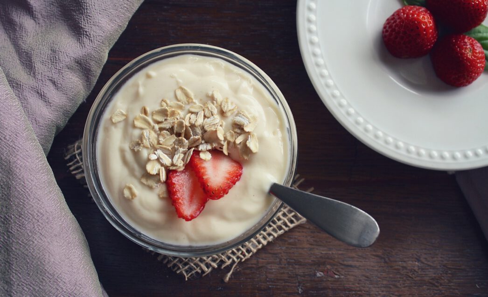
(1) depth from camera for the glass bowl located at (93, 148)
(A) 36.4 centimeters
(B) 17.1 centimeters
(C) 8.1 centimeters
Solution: A
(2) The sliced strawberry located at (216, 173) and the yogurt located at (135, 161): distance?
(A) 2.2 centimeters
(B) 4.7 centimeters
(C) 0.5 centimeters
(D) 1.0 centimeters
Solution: B
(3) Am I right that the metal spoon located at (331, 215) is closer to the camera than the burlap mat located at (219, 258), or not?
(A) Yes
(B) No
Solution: A
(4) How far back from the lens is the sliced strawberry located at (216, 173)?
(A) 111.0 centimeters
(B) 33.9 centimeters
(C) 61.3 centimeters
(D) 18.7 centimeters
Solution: B
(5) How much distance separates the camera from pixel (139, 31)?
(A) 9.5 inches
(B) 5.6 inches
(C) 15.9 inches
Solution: C
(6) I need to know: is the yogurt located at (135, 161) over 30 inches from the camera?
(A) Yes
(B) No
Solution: B
